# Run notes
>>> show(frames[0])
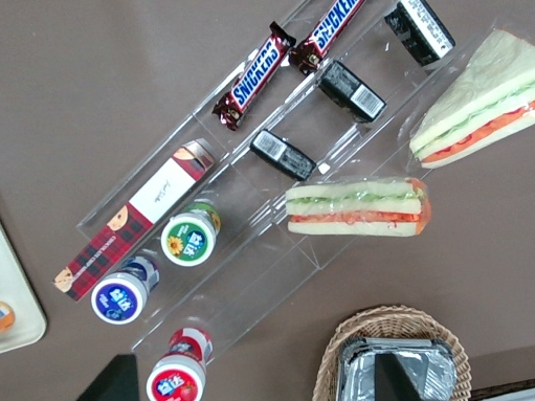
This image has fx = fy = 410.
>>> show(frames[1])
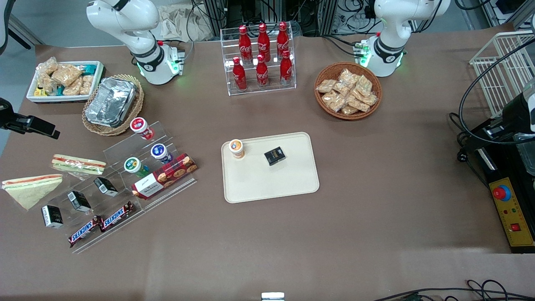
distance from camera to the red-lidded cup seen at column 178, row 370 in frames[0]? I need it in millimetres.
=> about 388 mm
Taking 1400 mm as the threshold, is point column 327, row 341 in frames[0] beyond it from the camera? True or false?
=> false
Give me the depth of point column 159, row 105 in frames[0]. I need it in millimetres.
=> about 570 mm
